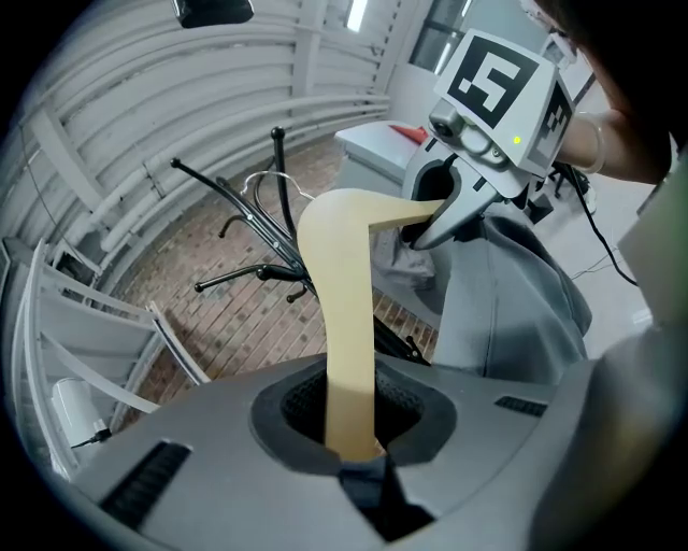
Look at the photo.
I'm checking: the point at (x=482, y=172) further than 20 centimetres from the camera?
no
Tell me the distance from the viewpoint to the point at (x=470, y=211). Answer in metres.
about 0.110 metres
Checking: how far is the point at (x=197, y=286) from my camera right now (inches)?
about 10.2 inches
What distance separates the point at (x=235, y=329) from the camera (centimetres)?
about 63.9 centimetres
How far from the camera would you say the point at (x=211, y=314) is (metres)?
about 0.633 metres
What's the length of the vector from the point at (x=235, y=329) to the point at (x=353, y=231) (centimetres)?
about 78.7 centimetres
